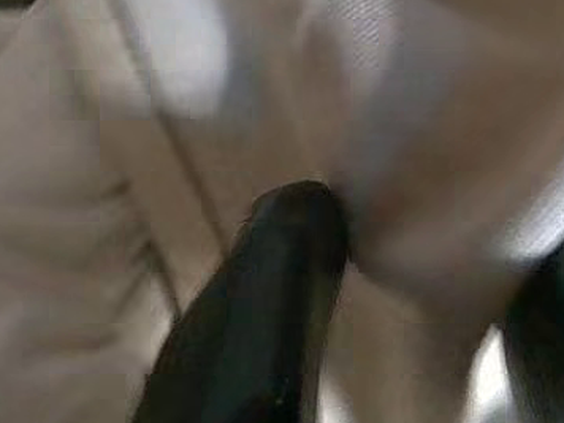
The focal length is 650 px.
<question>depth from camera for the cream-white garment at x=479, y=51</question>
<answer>Depth: 7.9 cm.</answer>
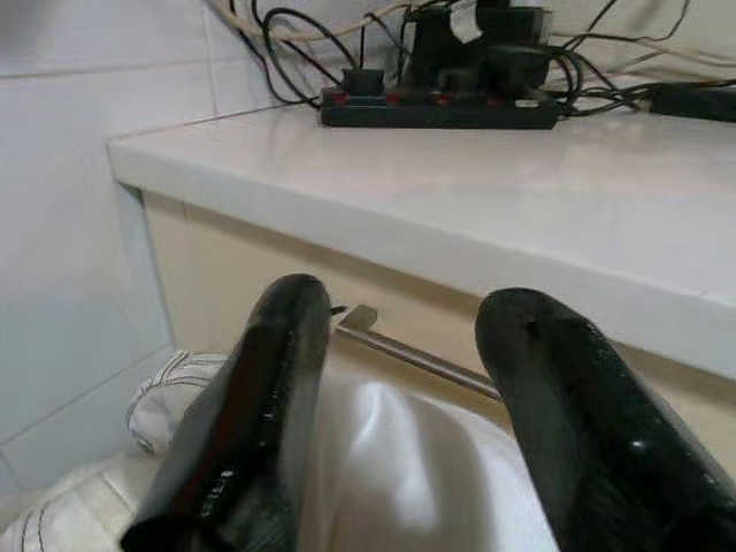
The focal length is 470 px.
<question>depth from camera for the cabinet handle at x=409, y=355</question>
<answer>Depth: 28.5 cm.</answer>
